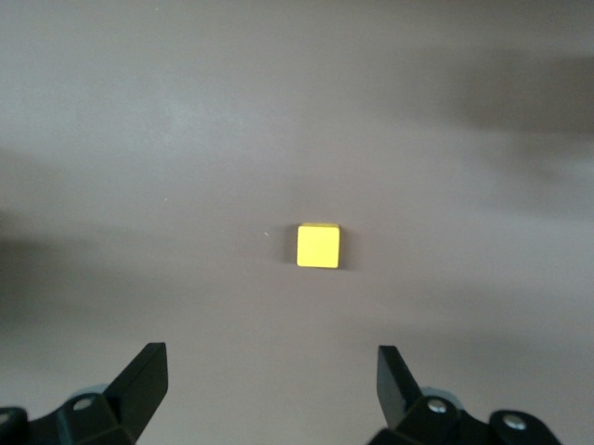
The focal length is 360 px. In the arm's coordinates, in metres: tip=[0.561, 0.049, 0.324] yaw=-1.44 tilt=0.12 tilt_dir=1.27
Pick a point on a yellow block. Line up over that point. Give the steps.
Yellow block: pixel (318, 240)
Going straight down, the gripper lands at: (312, 257)
Offset right in the picture ≈ 0.008 m
Offset up in the picture ≈ 0.021 m
Picture right, in the arm's axes = (cos(yaw), sin(yaw)) = (cos(-1.44), sin(-1.44)) = (0.130, -0.991)
Picture up, in the arm's axes = (-sin(yaw), cos(yaw)) = (0.991, 0.130)
Move = offset right × picture right + offset up × picture up = 0.008 × (0.130, -0.991) + 0.021 × (0.991, 0.130) = (0.022, -0.005) m
Goal = tip + move = (0.561, 0.049) + (0.022, -0.005) = (0.583, 0.044) m
Distance to move = √(0.022² + (-0.005)²) = 0.023 m
Lined up before moving (within 0.02 m)? 0.023 ≥ 0.02, so no
